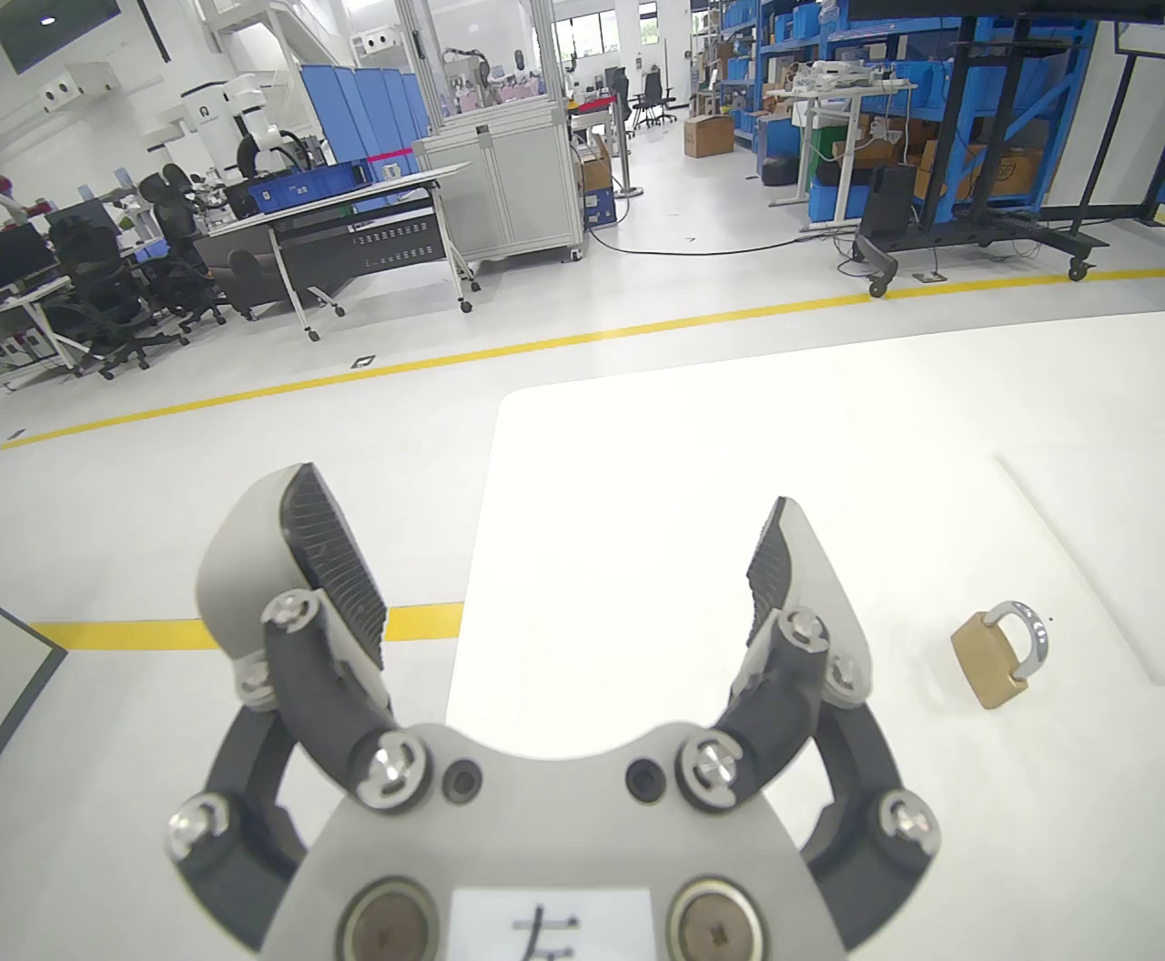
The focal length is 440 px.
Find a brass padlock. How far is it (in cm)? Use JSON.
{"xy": [988, 661], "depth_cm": 22.6}
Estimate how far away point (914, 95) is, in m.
2.05
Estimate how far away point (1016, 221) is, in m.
1.80
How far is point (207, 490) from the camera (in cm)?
165.2
